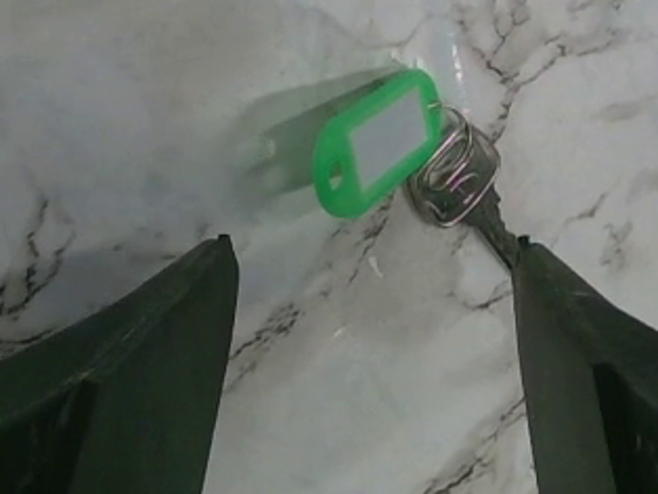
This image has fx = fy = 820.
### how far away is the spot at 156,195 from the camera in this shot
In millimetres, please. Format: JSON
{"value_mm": 168}

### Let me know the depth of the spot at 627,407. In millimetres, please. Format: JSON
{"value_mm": 79}

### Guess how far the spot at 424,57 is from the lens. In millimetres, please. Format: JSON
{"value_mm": 191}

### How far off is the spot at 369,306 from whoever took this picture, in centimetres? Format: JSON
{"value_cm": 20.2}

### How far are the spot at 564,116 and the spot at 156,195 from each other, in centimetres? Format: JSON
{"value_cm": 11.4}

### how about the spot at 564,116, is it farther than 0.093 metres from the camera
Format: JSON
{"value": true}

